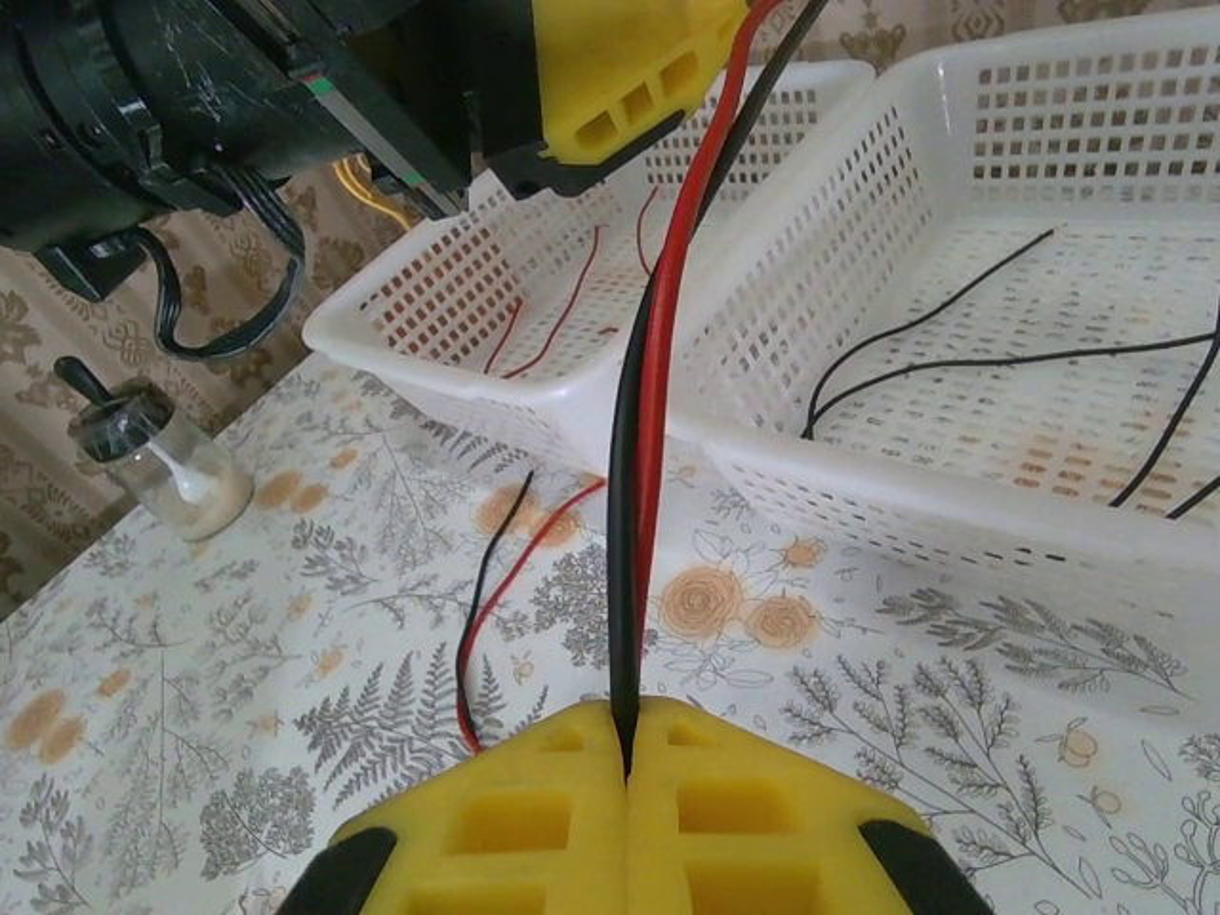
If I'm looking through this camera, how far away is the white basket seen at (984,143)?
roughly 465 mm
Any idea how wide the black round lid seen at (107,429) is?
roughly 35 mm
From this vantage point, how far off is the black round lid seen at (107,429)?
roughly 480 mm
